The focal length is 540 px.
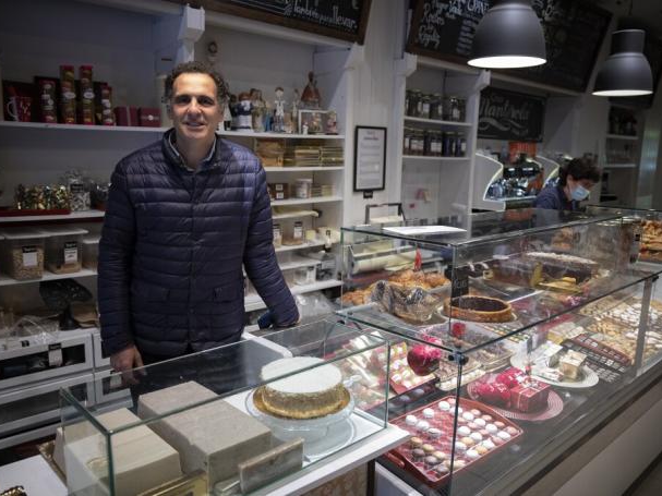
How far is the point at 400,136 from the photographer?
457 centimetres

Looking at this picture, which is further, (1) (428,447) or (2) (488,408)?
(2) (488,408)

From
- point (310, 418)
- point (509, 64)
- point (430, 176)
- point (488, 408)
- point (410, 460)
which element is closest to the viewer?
point (310, 418)

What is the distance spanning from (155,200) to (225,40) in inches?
84.6

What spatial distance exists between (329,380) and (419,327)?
594 mm

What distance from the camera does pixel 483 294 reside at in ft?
6.65

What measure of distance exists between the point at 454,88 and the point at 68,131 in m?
3.65

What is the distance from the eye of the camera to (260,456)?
1074mm

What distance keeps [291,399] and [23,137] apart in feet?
8.18

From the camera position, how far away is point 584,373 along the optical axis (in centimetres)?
224

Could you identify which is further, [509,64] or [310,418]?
[509,64]

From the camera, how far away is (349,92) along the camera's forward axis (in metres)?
4.06

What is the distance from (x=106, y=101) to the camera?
9.42 feet

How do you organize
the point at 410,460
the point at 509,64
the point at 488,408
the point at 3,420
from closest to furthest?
the point at 410,460 < the point at 488,408 < the point at 3,420 < the point at 509,64

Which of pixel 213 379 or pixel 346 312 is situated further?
pixel 346 312

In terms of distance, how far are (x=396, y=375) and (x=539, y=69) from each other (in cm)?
518

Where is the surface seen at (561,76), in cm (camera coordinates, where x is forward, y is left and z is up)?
(626, -268, 200)

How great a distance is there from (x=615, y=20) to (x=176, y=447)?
317 inches

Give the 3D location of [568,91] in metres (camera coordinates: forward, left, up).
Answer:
(6.53, -2.89, 1.91)

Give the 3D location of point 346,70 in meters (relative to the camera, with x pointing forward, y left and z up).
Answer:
(4.03, -0.11, 1.34)

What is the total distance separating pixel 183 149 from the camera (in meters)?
1.93

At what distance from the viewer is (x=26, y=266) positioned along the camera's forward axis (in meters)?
2.69

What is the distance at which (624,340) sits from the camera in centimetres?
251
